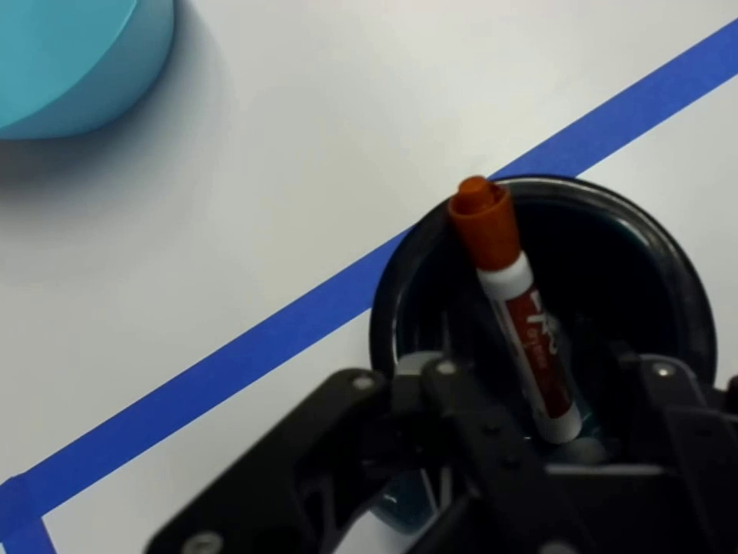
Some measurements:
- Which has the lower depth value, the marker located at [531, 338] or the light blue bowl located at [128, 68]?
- the marker
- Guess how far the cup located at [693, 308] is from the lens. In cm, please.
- around 15.7 cm
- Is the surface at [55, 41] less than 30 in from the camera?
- yes
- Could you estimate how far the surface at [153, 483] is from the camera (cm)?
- around 28.5 cm
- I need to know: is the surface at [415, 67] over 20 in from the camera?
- no
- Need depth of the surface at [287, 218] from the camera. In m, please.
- around 0.294 m
